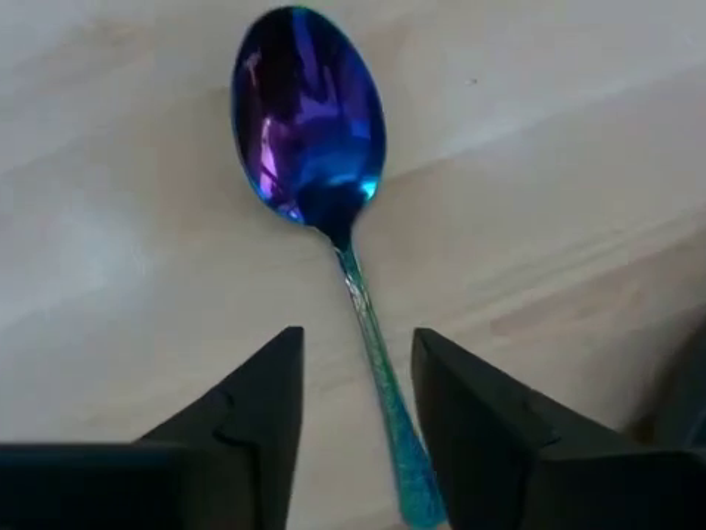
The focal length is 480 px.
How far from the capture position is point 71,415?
7.25 inches

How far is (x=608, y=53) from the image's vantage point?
163mm

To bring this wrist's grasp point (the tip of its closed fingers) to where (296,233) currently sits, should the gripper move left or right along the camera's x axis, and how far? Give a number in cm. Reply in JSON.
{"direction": "left", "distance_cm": 2.4}

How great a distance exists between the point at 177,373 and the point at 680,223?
0.202 m

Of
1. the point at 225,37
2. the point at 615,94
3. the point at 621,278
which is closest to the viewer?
the point at 225,37

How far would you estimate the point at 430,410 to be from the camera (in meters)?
0.091

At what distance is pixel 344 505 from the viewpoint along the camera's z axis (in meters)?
0.218

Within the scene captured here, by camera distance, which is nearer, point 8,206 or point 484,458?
point 484,458

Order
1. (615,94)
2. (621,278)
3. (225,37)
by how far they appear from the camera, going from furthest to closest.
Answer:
(621,278) > (615,94) > (225,37)

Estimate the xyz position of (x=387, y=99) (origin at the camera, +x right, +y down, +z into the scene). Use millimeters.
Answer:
(11, -55, 159)

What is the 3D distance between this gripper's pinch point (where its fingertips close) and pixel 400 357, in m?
0.086

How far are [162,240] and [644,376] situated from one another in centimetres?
20.5

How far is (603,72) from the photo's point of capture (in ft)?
0.541

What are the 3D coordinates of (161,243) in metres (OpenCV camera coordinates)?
(-0.069, -0.008, 0.165)

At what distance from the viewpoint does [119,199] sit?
0.158 m

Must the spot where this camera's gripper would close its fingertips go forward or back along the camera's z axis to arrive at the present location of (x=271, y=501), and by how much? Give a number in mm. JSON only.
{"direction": "back", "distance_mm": 38}

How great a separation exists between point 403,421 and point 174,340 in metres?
0.097

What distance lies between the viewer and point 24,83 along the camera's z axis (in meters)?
0.142

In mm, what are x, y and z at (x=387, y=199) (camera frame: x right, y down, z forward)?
(12, -23, 170)

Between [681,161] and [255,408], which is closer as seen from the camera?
[255,408]

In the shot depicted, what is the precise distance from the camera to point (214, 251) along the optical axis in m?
0.169

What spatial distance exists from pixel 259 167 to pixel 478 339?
11.4cm

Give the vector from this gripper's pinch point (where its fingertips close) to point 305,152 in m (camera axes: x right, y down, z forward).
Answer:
(-0.017, -0.053, 0.029)

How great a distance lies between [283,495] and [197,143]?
117mm

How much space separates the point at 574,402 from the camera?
0.210m

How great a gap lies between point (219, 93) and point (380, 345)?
0.358ft

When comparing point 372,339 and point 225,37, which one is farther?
point 372,339
